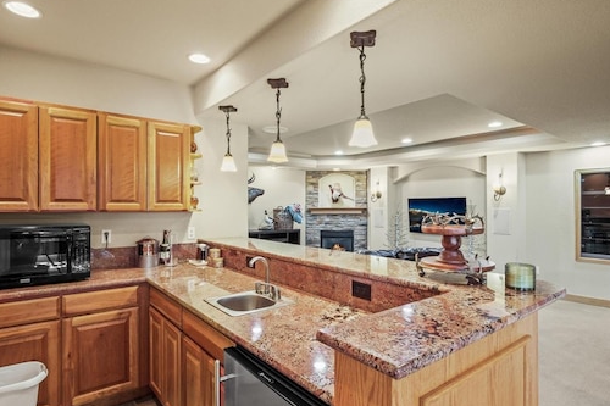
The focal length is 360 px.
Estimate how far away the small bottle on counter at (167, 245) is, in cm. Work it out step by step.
Edges: (166, 229), (166, 265)
True size ≈ 31.8 cm
Apparent size = 265 − 229 = 36 px
Distance = focal length × true size ÷ apparent size = 360 × 31.8 ÷ 36 = 318.0 cm
